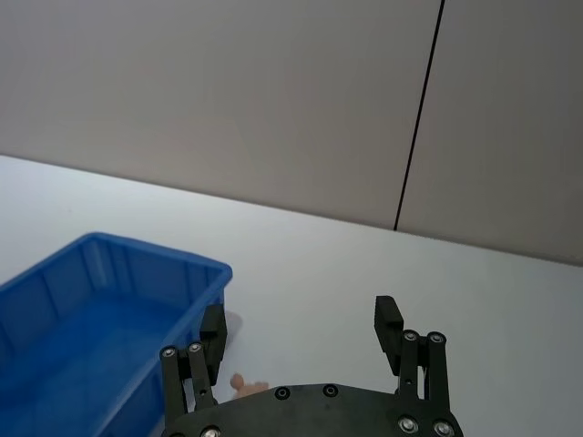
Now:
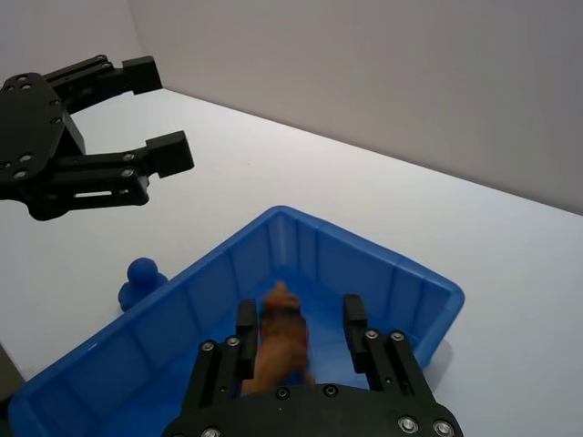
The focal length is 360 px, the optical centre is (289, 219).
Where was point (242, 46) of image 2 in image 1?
[60, 108]
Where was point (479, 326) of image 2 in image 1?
[263, 301]
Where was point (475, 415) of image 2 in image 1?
[255, 357]
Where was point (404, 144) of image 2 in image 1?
[214, 182]
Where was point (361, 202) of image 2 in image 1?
[177, 230]
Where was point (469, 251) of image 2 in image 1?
[260, 253]
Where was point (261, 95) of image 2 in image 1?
[85, 151]
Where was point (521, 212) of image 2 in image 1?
[299, 222]
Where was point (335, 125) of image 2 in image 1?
[156, 172]
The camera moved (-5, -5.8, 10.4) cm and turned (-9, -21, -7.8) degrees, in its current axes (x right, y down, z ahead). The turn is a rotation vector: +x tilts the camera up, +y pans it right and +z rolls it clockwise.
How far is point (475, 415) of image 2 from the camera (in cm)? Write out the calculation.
In image 1: (255, 357)
Lens distortion: small
With the camera's turn undone = (255, 357) rotated by (9, 21, 7.8) degrees = (373, 301)
Shift in y = 301 - 415 = -114 px
Pixels from centre = 301 - 219 = 82 px
Depth = (focal length * move down - pixels from centre * move ahead) / shift = (360 * (-5.8) - 82 * 10.4) / (-114) = (-2088 - 852.8) / (-114) = -2940.8 / (-114) = 25.8 cm
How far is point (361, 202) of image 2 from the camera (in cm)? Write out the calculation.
In image 1: (177, 230)
Lens distortion: small
With the camera's turn undone = (177, 230) rotated by (9, 21, 7.8) degrees = (315, 168)
Shift in x = 315 - 361 = -46 px
Pixels from centre = 315 - 289 = 26 px
Depth = (focal length * move right - pixels from centre * move ahead) / shift = (360 * (-5) - 26 * 10.4) / (-46) = (-1800 - 270.4) / (-46) = -2070.4 / (-46) = 45.0 cm
